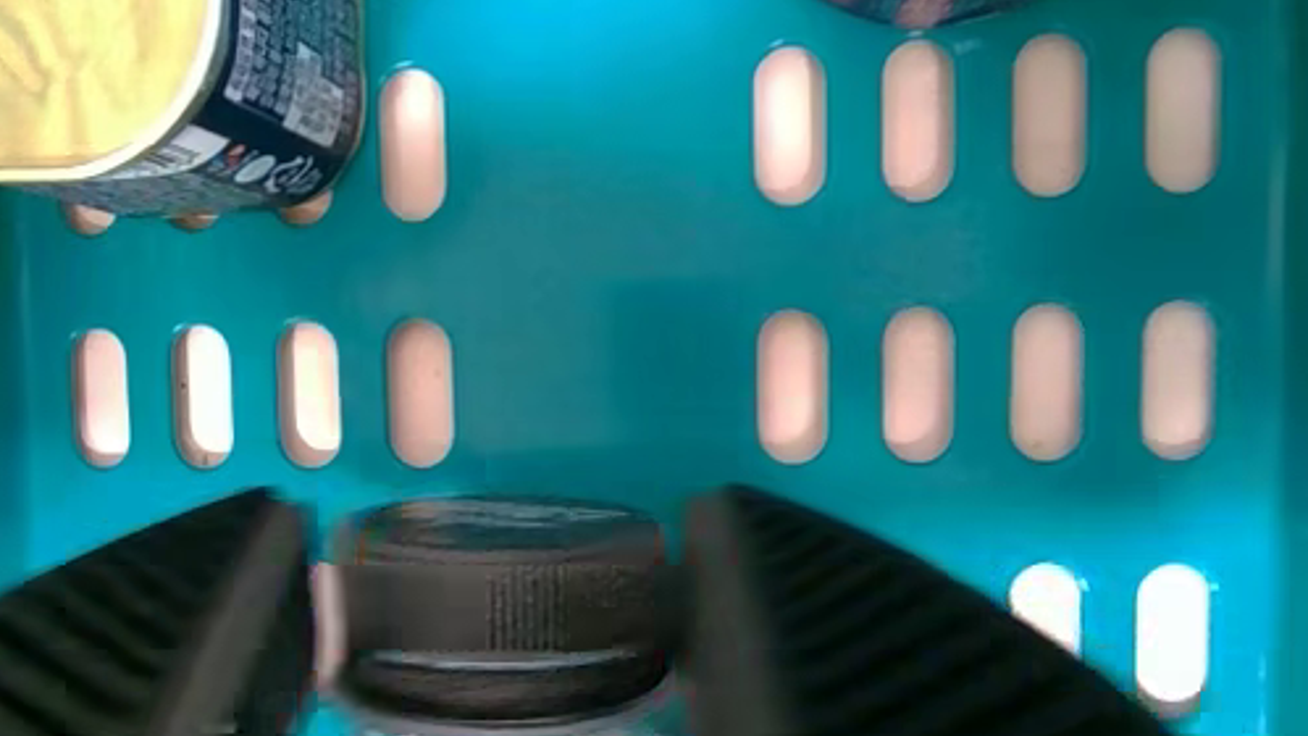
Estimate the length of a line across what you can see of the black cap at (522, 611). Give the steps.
Real span ≈ 3.3 cm
Opposite edges: (348, 611), (663, 611)
Span in pixels = 663 − 348 = 315 px
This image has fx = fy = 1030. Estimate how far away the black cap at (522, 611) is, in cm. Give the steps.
Depth = focal length × real span ÷ span in pixels = 1030 × 3.3 ÷ 315 = 10.8 cm
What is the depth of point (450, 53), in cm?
15.5
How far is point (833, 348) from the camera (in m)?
0.152
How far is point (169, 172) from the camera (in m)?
0.120
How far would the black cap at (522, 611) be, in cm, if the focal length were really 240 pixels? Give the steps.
Depth = focal length × real span ÷ span in pixels = 240 × 3.3 ÷ 315 = 2.5 cm
